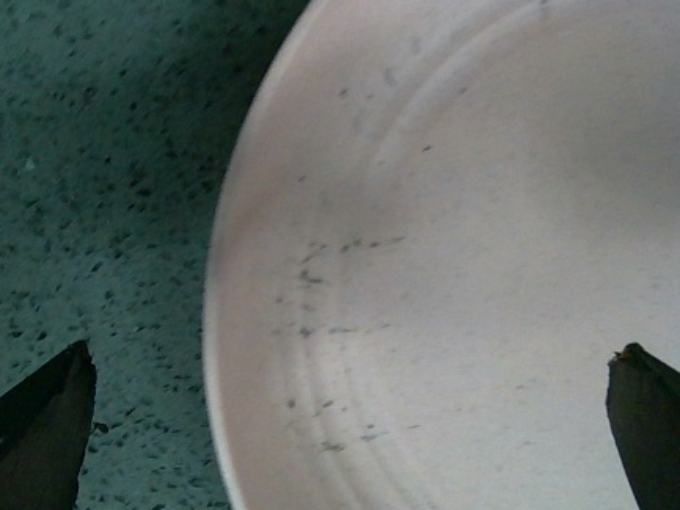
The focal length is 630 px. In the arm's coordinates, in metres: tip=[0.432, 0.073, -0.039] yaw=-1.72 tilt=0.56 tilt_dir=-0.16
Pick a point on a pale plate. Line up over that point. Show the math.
Pale plate: at (517, 159)
Going straight down, the gripper lands at: (326, 331)
Offset right in the image ≈ 0.045 m
Offset up in the image ≈ 0.042 m
Image right, in the arm's axes = (cos(yaw), sin(yaw)) = (cos(-1.72), sin(-1.72)) = (-0.149, -0.989)
Image up, in the arm's axes = (-sin(yaw), cos(yaw)) = (0.989, -0.149)
Move = offset right × image right + offset up × image up = 0.045 × (-0.149, -0.989) + 0.042 × (0.989, -0.149) = (0.035, -0.051) m
New position = tip + move = (0.432, 0.073) + (0.035, -0.051) = (0.467, 0.022) m
Length of the move = √(0.035² + (-0.051)²) = 0.062 m
Lined up before the move (within 0.02 m)? 0.062 ≥ 0.02, so no
